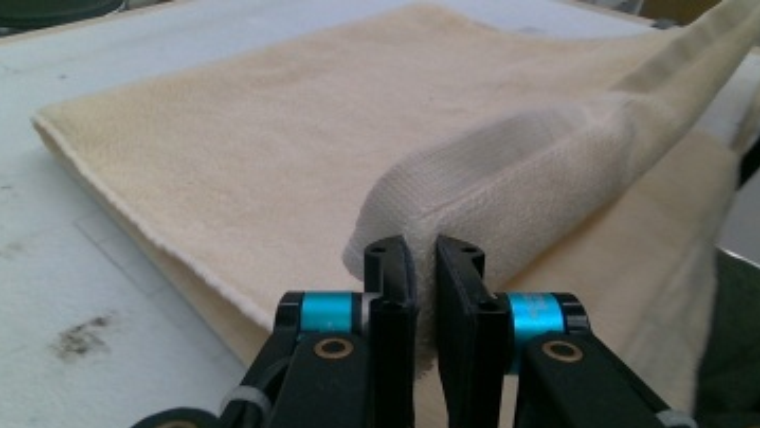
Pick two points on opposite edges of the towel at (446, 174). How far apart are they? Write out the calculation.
Real span ~ 40.4 cm
Endpoints: (39, 131), (726, 204)
Span in pixels = sqrt((726 - 39)**2 + (204 - 131)**2) = 691 px
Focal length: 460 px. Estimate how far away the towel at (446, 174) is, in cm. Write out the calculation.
Depth = focal length * real span / span in pixels = 460 * 40.4 / 691 = 26.9 cm
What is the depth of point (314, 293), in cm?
8.6
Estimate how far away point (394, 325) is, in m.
0.08
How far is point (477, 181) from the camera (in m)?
0.14
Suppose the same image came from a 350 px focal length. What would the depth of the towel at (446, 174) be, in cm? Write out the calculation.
Depth = focal length * real span / span in pixels = 350 * 40.4 / 691 = 20.5 cm
